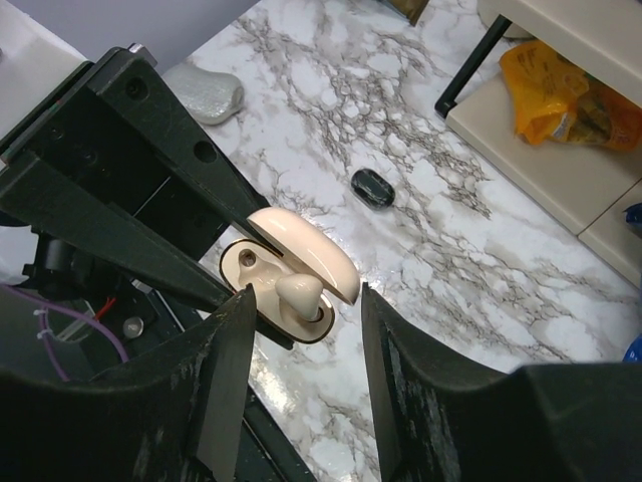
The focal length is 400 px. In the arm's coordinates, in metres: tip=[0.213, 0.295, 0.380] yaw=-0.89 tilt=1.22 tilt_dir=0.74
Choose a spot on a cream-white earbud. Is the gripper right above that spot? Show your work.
Cream-white earbud: at (299, 290)
Going straight down, the gripper lands at: (307, 295)
Gap right in the picture ≈ -0.001 m
Gap up in the picture ≈ 0.000 m
Picture right, in the arm's axes = (cos(yaw), sin(yaw)) = (cos(-0.89), sin(-0.89)) = (0.629, -0.777)
Picture up, in the arm's axes = (-sin(yaw), cos(yaw)) = (0.777, 0.629)
Move = gap right · picture right + gap up · picture up = -0.001 · (0.629, -0.777) + 0.000 · (0.777, 0.629) = (-0.001, 0.001) m
Goal = tip + move = (0.213, 0.295) + (-0.001, 0.001) = (0.212, 0.296) m
Distance to move = √((-0.001)² + 0.001²) = 0.001 m
Lined up (within 0.02 m)? 0.001 < 0.02, so yes
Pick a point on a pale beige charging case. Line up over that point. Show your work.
Pale beige charging case: at (311, 253)
Going straight down, the gripper lands at: (307, 295)
Gap right in the picture ≈ 0.003 m
Gap up in the picture ≈ 0.013 m
Picture right, in the arm's axes = (cos(yaw), sin(yaw)) = (cos(-0.89), sin(-0.89)) = (0.629, -0.777)
Picture up, in the arm's axes = (-sin(yaw), cos(yaw)) = (0.777, 0.629)
Move = gap right · picture right + gap up · picture up = 0.003 · (0.629, -0.777) + 0.013 · (0.777, 0.629) = (0.012, 0.006) m
Goal = tip + move = (0.213, 0.295) + (0.012, 0.006) = (0.225, 0.301) m
Distance to move = √(0.012² + 0.006²) = 0.013 m
Lined up already (within 0.02 m)? 0.013 < 0.02, so yes
